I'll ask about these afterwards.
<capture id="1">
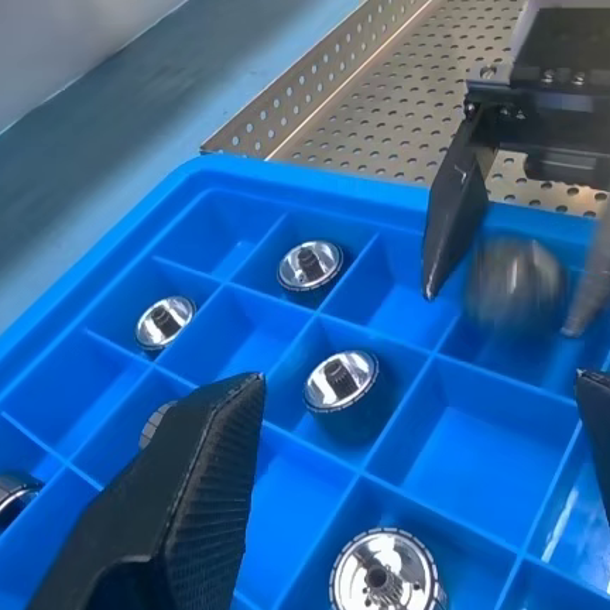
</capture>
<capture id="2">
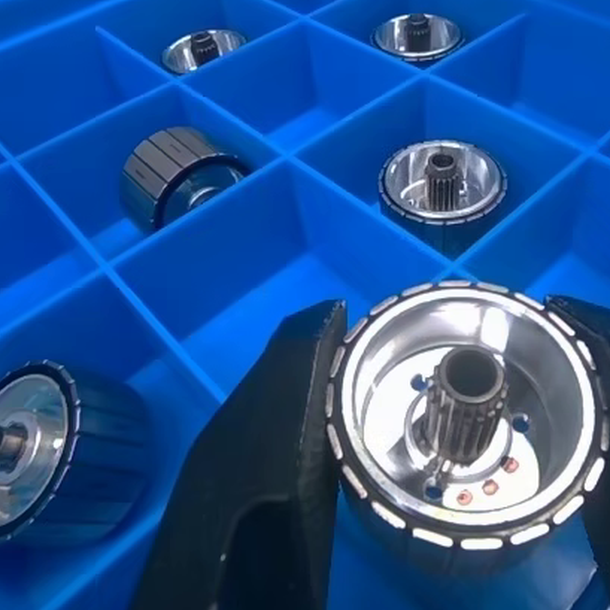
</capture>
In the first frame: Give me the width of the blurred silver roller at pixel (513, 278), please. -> 3.6 cm
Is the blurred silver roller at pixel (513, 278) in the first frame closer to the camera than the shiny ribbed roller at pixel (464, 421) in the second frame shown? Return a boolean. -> False
